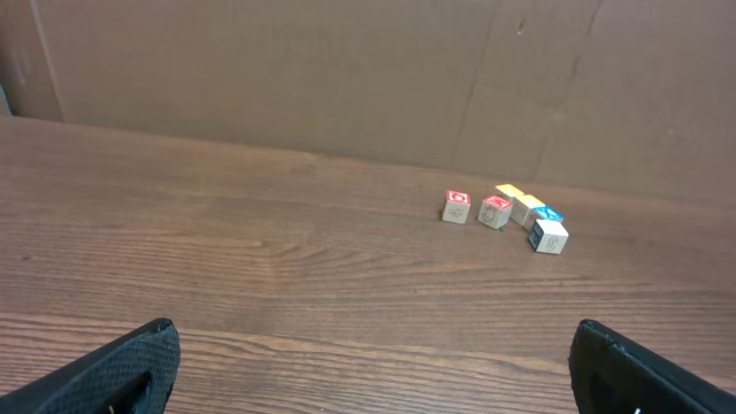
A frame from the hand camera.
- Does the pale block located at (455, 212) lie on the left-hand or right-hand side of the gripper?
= right
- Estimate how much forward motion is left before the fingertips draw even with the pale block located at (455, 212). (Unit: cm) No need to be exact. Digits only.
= 35
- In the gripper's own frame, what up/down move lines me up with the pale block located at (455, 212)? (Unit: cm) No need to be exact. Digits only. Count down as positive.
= 14
